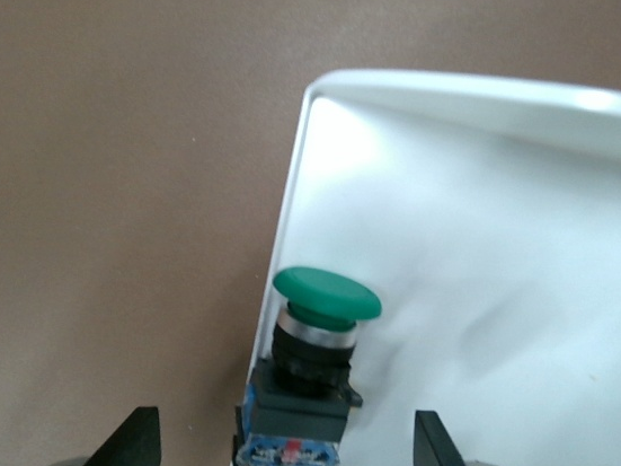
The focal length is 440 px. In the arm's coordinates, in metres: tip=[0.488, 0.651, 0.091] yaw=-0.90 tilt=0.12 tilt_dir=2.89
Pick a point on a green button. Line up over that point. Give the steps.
Green button: at (304, 379)
Spot straight below the gripper: (290, 421)
Error right in the image ≈ 0.005 m
Error up in the image ≈ 0.016 m
Image right, in the arm's axes = (cos(yaw), sin(yaw)) = (cos(-0.90), sin(-0.90)) = (0.622, -0.783)
Image up, in the arm's axes = (-sin(yaw), cos(yaw)) = (0.783, 0.622)
Move = error right · image right + error up · image up = 0.005 · (0.622, -0.783) + 0.016 · (0.783, 0.622) = (0.016, 0.006) m
Target = tip + move = (0.488, 0.651) + (0.016, 0.006) = (0.504, 0.657) m
Distance to move = √(0.016² + 0.006²) = 0.017 m
Lined up already (within 0.02 m)? 0.017 < 0.02, so yes
